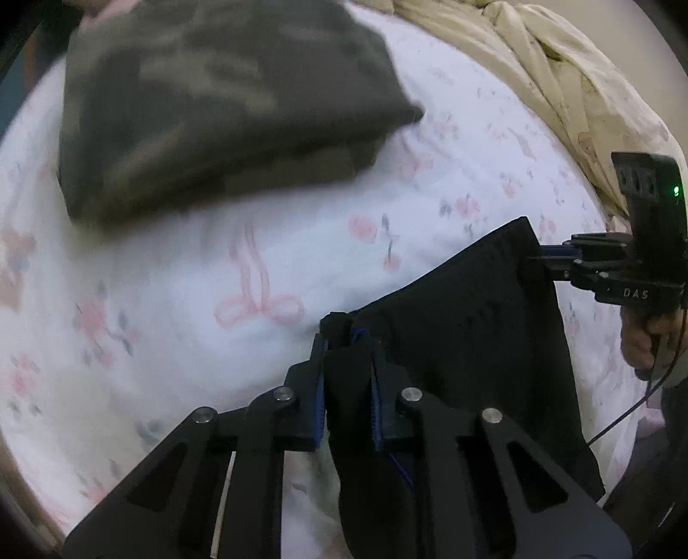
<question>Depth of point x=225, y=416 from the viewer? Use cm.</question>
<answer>7.0 cm</answer>
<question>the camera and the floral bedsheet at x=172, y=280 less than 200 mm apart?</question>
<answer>yes</answer>
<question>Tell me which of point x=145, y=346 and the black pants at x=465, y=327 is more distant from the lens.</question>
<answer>the black pants at x=465, y=327</answer>
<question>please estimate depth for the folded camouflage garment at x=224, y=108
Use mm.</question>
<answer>111 mm</answer>
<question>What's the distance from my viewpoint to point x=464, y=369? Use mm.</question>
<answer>156 mm</answer>
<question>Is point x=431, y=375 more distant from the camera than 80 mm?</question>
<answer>yes</answer>
